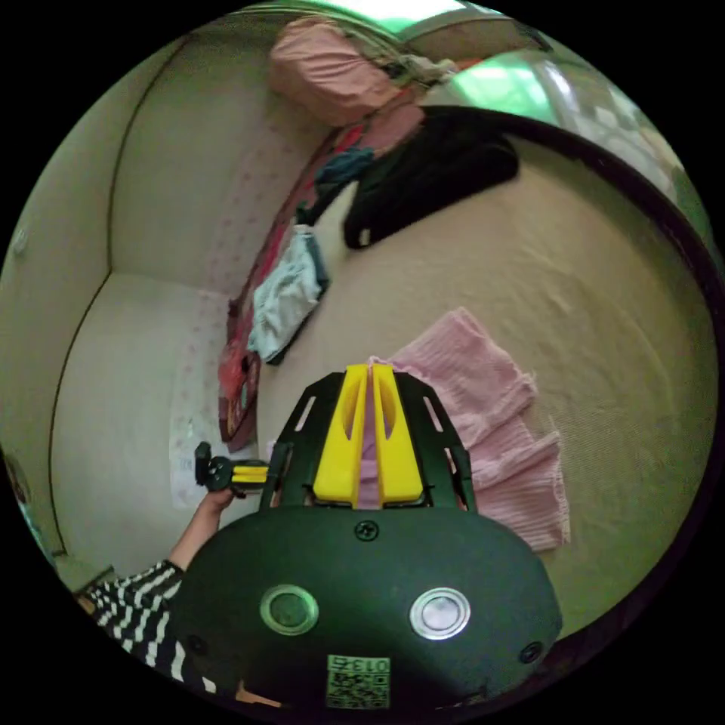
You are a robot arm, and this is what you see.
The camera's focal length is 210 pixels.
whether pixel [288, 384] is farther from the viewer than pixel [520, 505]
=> yes
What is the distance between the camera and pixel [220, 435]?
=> 158.5 cm
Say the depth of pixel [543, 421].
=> 11.7 cm
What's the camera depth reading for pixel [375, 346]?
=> 25.4 cm
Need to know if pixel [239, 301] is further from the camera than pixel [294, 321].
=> yes
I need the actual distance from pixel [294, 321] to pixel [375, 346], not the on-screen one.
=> 22.3 cm
